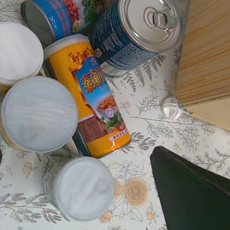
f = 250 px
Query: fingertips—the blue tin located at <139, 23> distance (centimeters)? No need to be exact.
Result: 19
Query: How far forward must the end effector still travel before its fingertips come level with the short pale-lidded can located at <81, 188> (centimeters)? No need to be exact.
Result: 3
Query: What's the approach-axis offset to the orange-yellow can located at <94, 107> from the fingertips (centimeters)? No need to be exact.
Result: 12
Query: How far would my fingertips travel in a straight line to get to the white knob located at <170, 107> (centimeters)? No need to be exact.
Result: 28
